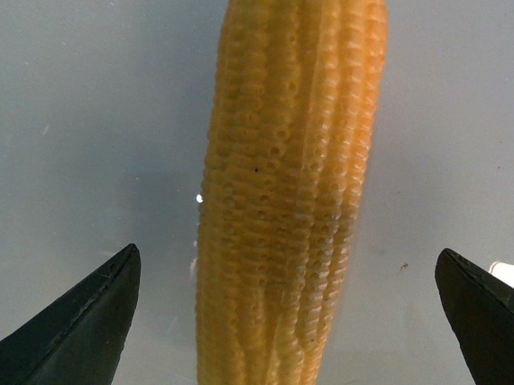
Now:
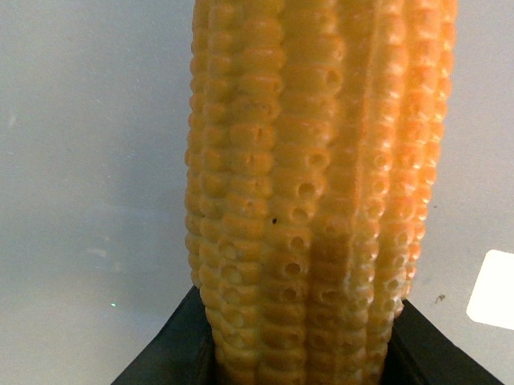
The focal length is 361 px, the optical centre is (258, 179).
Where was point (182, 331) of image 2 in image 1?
on the gripper
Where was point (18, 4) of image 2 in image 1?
out of view
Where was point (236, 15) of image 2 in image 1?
moved
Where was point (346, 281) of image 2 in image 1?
moved
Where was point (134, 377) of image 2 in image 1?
on the gripper
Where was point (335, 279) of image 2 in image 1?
moved
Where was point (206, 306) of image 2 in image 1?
on the gripper
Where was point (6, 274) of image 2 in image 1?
out of view
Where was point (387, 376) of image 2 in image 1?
on the gripper
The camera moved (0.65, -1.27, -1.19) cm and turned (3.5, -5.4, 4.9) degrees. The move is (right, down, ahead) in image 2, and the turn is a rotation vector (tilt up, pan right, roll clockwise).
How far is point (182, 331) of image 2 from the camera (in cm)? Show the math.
Same point in image 1: it moves with the camera, so can't triangulate
Estimated depth ~ 6.4 cm
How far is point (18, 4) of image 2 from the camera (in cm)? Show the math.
Same point in image 1: out of view, so can't triangulate
Estimated depth ~ 14.6 cm
